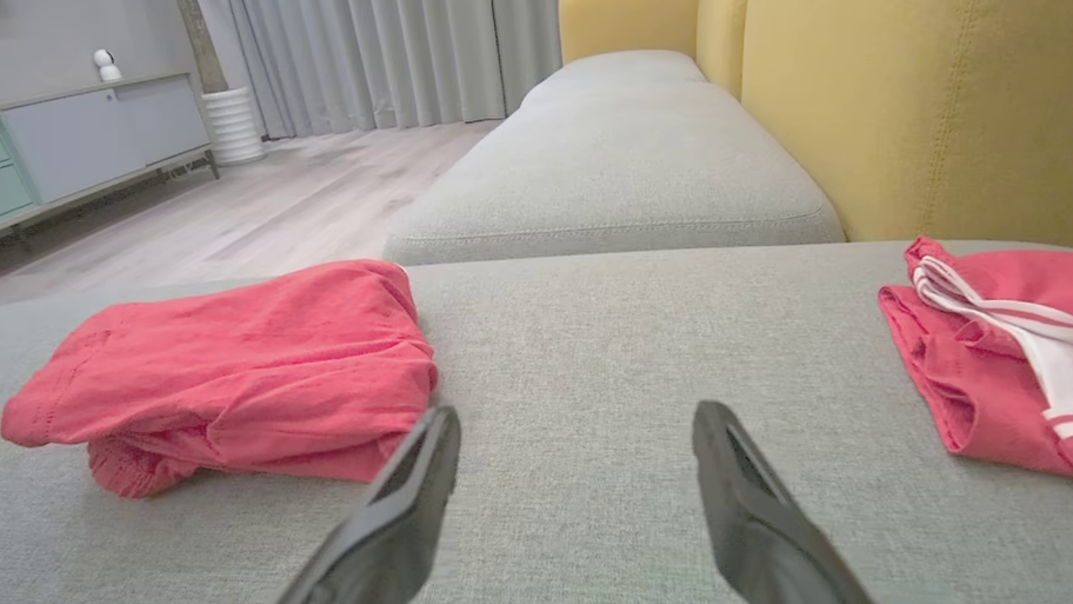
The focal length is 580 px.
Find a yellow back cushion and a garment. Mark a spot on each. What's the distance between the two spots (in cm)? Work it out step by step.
Yellow back cushion: pixel (1019, 60), depth ≈ 47.5 cm
Garment: pixel (271, 374), depth ≈ 24.9 cm
Gap across the image ≈ 57.7 cm
Depth gap = 47.5 - 24.9 = 22.6 cm
Distance = sqrt(gap across the image^2 + depth gap^2) = sqrt(57.7^2 + 22.6^2) = 62.0 cm
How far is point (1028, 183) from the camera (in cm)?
52.3
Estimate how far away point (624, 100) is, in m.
1.193
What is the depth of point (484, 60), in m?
3.605
